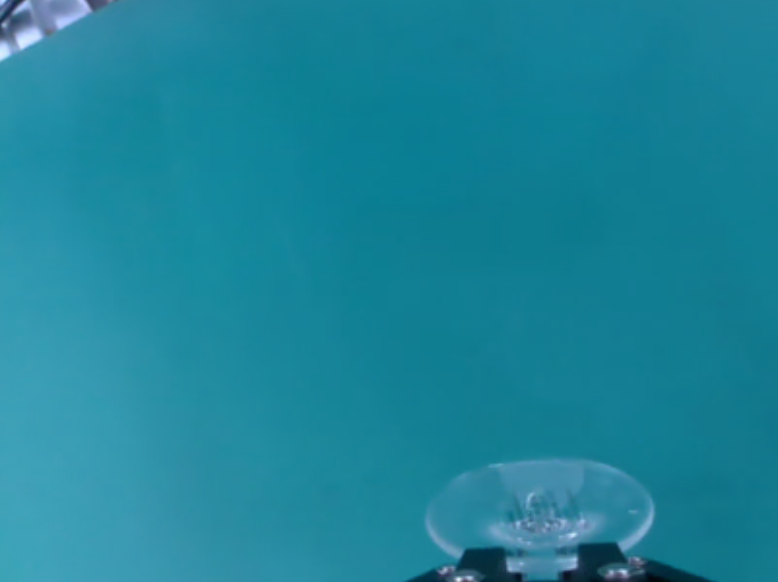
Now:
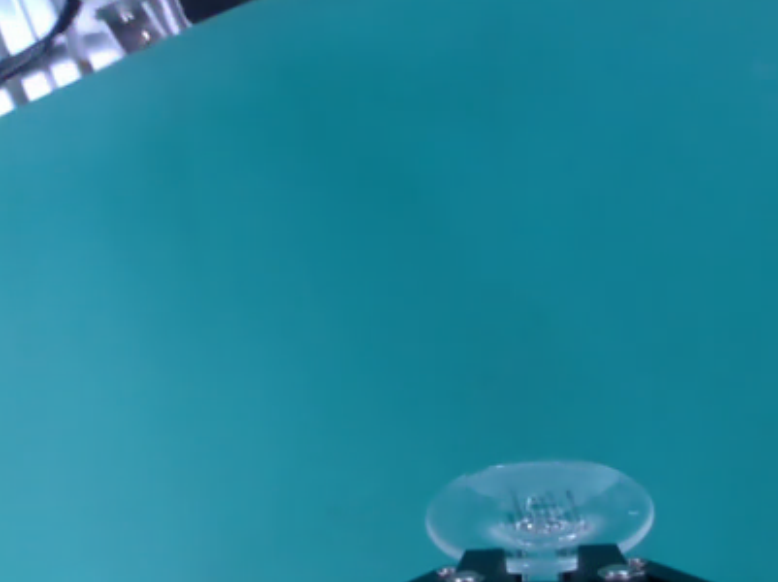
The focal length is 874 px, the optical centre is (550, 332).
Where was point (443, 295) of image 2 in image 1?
[441, 242]
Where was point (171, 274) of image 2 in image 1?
[144, 239]
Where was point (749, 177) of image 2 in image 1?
[773, 91]
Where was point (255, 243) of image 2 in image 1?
[233, 200]
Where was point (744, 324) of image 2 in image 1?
out of view
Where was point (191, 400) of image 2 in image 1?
[167, 375]
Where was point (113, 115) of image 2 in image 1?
[79, 76]
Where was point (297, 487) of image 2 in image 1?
[288, 465]
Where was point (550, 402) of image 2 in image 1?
[566, 351]
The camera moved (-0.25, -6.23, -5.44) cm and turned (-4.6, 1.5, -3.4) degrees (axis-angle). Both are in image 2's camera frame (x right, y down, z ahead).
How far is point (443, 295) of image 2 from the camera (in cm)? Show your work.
Match in image 1: (441, 242)
Lens distortion: small
With the camera's turn undone = (441, 242) rotated by (4.6, -1.5, 3.4) degrees = (424, 163)
Shift in y = 163 - 295 = -132 px
Pixels from centre = 163 - 332 = -169 px
Depth = (focal length * move down - pixels from centre * move ahead) / shift = (874 * (-6.23) - (-169) * (-5.44)) / (-132) = (-5445.02 - 919.36) / (-132) = -6364.38 / (-132) = 48.2 cm
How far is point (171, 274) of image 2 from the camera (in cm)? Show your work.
Match in image 1: (144, 239)
Lens distortion: small
With the camera's turn undone = (144, 239) rotated by (4.6, -1.5, 3.4) degrees = (119, 140)
Shift in y = 140 - 274 = -134 px
Pixels from centre = 140 - 332 = -192 px
Depth = (focal length * move down - pixels from centre * move ahead) / shift = (874 * (-6.23) - (-192) * (-5.44)) / (-134) = (-5445.02 - 1044.48) / (-134) = -6489.5 / (-134) = 48.4 cm
